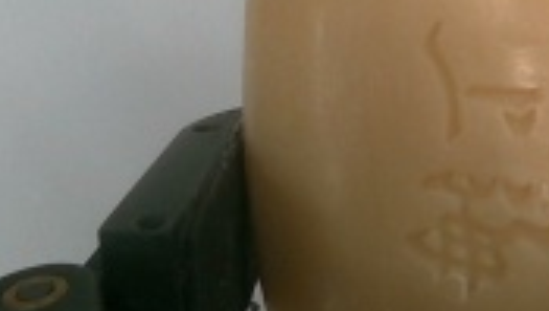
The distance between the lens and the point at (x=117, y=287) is seven centimetres.
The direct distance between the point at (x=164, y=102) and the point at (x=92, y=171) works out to two centimetres.
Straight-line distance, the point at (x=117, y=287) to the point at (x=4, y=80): nine centimetres.
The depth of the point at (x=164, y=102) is fifteen centimetres.
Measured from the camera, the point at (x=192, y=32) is fifteen centimetres away.
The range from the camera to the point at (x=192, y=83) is fifteen centimetres.
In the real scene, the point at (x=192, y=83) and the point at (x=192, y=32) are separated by one centimetre, point to point.
